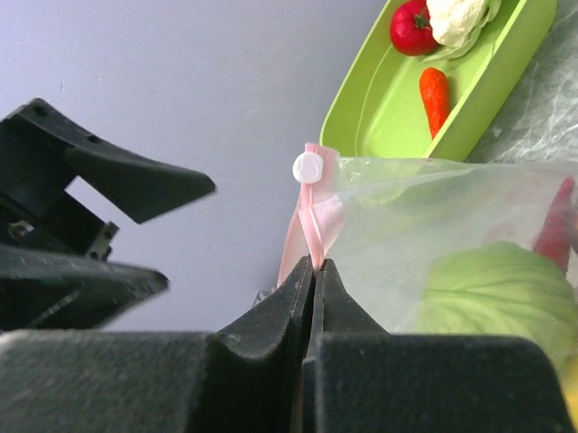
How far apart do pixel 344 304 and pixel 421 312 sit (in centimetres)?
19.6

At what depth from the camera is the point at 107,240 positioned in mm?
286

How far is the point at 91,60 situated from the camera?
0.64 meters

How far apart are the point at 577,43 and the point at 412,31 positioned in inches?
8.91

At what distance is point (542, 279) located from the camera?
24.6 cm

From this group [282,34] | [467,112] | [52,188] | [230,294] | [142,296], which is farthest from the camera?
[230,294]

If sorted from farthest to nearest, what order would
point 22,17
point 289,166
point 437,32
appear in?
point 289,166
point 22,17
point 437,32

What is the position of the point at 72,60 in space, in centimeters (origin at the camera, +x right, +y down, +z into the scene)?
(-32.4, -23.5, 62.7)

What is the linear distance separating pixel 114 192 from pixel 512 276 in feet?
0.89

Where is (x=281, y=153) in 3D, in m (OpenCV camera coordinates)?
(-0.013, -0.124, 0.781)

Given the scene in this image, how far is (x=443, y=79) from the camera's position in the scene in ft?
1.72

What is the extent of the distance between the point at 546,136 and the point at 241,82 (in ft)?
1.65

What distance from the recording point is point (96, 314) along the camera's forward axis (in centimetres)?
21.2

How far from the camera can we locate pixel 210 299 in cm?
84.4

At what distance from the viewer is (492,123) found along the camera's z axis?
462 mm

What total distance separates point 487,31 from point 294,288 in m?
0.55

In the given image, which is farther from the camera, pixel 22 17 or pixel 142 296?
pixel 22 17

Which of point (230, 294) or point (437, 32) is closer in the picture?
point (437, 32)

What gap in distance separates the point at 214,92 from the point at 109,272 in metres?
0.57

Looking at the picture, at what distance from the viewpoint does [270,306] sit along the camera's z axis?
0.317 ft

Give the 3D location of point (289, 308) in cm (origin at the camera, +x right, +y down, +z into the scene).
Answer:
(0.0, 2.2, 9.4)

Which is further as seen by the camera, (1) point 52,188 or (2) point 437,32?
(2) point 437,32

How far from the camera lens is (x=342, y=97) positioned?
65.7 cm
